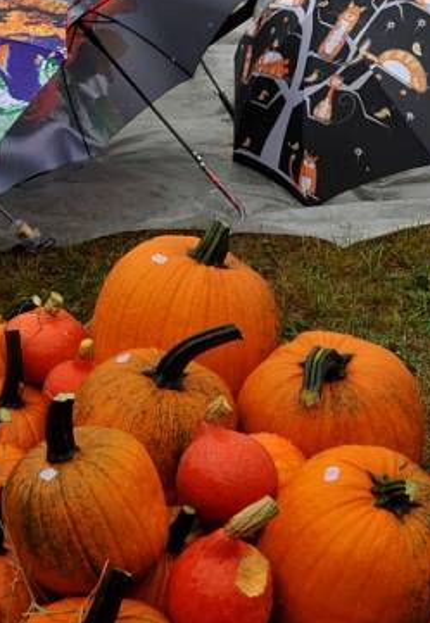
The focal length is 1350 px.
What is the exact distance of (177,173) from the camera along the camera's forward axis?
6636 mm

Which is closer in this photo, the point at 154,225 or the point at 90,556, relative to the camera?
the point at 90,556

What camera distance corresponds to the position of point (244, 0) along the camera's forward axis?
235 inches

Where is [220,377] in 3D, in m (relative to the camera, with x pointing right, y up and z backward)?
(0.01, -0.19, -3.83)

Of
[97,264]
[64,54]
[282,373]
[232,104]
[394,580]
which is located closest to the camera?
[394,580]

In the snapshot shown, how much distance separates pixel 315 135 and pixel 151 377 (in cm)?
258

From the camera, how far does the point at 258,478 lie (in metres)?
3.17

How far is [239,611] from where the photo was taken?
2962mm

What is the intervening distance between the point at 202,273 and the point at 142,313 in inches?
8.4

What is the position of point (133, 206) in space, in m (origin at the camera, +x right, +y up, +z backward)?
(-0.37, 0.48, -6.34)

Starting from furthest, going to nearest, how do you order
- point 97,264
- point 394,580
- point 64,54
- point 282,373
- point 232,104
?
point 232,104 > point 97,264 > point 64,54 > point 282,373 > point 394,580

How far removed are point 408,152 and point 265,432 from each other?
7.02 feet

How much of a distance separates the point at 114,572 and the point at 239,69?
4.10 m

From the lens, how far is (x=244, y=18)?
662cm

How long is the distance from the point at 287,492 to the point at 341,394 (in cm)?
45

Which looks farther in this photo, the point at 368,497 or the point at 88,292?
the point at 88,292

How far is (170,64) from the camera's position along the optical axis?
19.1 ft

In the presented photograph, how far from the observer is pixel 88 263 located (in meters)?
5.86

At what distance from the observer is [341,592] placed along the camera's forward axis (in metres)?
3.00

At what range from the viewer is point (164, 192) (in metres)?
6.45

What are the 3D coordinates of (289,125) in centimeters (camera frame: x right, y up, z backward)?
(33, 81, -597)

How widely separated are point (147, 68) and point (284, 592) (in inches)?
127

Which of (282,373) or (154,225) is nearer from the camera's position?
(282,373)
